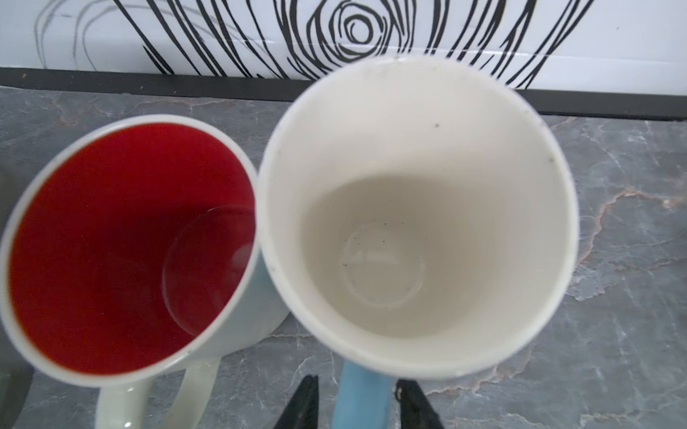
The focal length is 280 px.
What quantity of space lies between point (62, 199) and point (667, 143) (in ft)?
1.12

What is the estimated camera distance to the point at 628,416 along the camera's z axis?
13.8 centimetres

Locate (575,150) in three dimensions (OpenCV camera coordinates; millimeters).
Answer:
(162, -41, 188)

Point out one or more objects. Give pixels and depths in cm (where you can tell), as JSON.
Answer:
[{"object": "red-lined white mug", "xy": [127, 250], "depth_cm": 13.7}, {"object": "tall blue mug", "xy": [416, 216]}]

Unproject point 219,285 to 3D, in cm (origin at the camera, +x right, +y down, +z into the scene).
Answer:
(-7.1, 3.9, 16.5)

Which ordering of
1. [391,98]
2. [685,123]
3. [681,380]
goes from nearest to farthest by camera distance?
[391,98]
[681,380]
[685,123]

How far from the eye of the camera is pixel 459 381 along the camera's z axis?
14.8 cm

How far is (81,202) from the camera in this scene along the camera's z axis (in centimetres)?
11.1

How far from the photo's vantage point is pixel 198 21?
0.21 m

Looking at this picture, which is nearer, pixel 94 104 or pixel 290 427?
pixel 290 427

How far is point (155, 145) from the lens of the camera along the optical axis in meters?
0.12

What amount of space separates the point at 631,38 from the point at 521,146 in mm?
215

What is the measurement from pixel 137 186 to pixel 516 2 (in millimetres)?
241

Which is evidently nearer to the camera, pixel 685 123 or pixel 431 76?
pixel 431 76

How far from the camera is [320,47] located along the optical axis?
0.22 meters

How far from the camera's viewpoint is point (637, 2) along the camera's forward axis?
17.4cm

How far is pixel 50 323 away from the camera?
9.4 cm

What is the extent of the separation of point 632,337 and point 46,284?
27.7 cm
